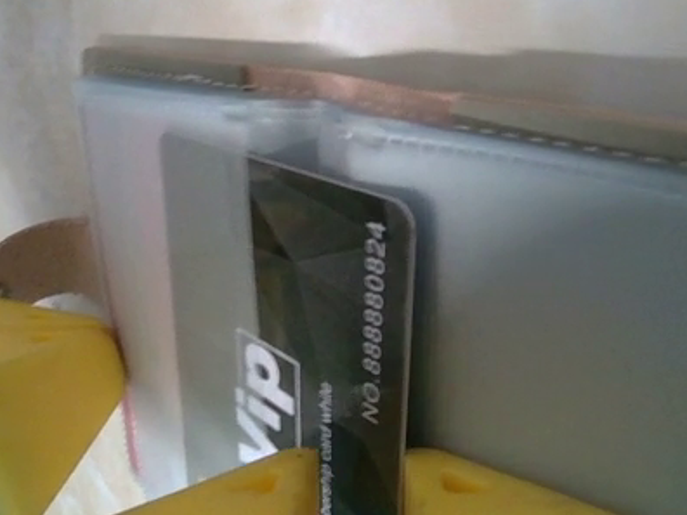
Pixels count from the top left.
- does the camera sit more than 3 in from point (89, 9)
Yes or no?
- yes
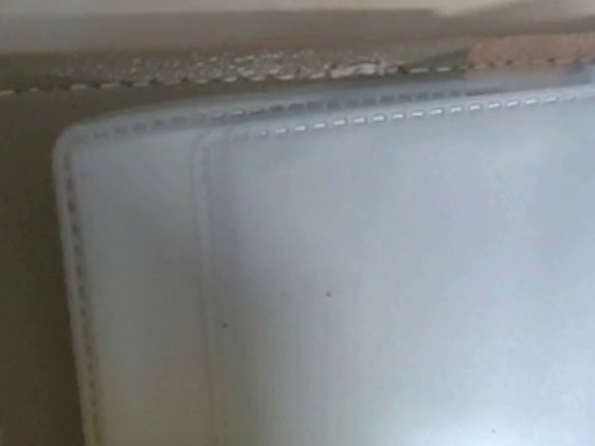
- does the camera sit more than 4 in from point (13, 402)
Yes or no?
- no
